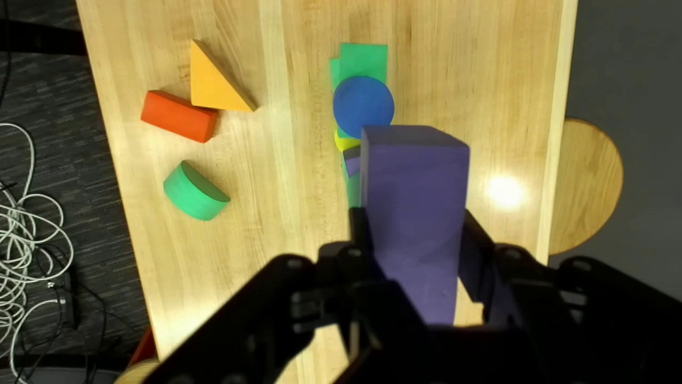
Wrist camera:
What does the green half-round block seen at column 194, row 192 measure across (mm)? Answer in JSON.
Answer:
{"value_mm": 51}
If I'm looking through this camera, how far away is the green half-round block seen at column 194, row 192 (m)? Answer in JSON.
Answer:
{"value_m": 0.484}
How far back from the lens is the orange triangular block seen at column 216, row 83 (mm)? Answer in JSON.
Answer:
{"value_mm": 452}
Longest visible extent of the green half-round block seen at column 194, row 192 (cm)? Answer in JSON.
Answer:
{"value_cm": 7.7}
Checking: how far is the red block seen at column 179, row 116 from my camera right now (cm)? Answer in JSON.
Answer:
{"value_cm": 45.8}
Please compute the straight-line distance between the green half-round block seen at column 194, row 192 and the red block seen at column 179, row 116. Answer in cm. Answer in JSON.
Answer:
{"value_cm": 9.4}
